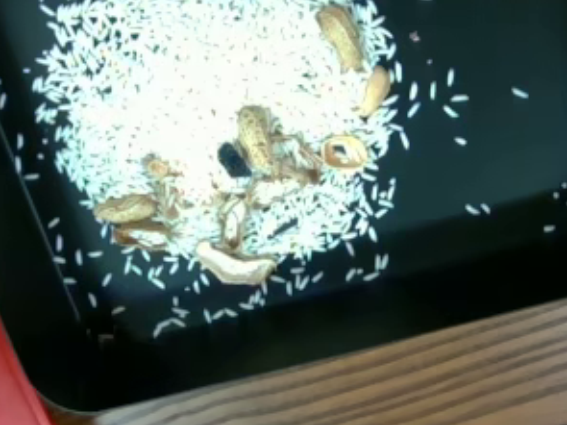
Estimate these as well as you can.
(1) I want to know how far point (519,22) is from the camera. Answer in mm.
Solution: 235
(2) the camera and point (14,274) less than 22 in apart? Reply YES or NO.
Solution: YES
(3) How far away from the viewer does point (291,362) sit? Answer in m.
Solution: 0.24
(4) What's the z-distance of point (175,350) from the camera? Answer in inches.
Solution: 11
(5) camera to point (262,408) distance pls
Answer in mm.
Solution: 284
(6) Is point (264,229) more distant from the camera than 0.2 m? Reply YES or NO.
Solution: YES
